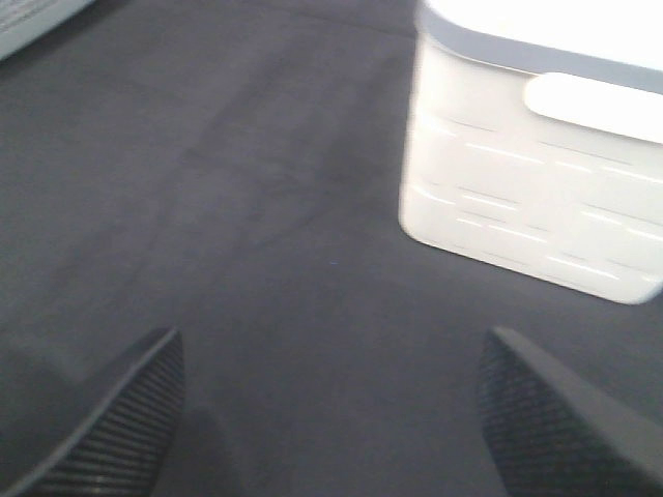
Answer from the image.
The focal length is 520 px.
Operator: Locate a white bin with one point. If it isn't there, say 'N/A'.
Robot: (539,185)
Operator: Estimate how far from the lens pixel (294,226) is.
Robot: Roughly 46.5cm.
